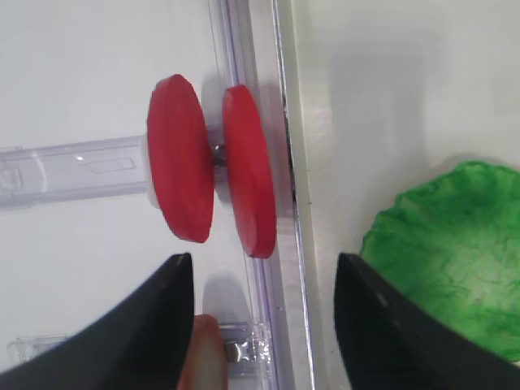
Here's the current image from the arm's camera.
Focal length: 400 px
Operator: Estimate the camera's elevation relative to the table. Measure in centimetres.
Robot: 23.5
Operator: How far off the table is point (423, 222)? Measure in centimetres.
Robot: 1.8
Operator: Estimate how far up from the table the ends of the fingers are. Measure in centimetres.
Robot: 12.1
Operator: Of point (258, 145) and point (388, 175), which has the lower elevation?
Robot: point (388, 175)
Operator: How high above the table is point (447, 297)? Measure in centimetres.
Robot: 1.7
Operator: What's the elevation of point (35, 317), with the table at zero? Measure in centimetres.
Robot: 0.0
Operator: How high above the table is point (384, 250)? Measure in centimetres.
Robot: 1.8
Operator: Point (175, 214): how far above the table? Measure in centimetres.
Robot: 8.0
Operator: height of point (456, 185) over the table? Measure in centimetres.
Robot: 1.8
